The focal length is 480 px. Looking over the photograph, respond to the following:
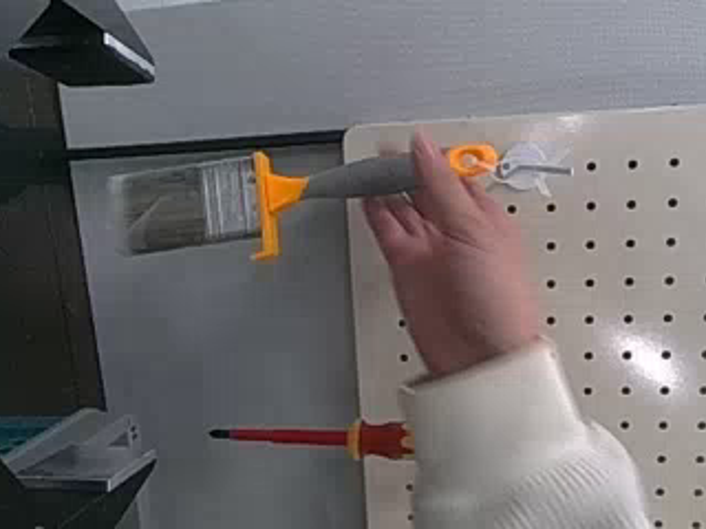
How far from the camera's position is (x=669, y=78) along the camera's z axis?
0.339 metres

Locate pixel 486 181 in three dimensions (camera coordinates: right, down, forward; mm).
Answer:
(100, -62, 353)

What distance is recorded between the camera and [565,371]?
36.2cm

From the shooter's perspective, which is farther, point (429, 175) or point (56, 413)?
point (56, 413)

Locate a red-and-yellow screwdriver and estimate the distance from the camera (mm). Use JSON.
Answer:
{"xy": [321, 437], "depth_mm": 321}

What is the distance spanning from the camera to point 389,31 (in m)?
0.374

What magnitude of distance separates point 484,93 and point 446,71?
0.112 ft

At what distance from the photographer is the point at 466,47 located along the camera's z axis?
0.364 m

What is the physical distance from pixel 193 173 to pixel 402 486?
30.2cm

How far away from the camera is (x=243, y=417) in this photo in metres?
0.456

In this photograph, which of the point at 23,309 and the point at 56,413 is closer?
the point at 23,309

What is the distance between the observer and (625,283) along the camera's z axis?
344 mm

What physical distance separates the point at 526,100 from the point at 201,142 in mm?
260

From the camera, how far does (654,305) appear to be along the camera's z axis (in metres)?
0.342

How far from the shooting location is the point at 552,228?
0.348m

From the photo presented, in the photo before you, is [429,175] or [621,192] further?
[621,192]

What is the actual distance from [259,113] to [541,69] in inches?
8.96

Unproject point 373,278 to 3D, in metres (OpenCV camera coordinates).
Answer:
(0.018, 0.012, 0.382)

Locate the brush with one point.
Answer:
(230, 199)
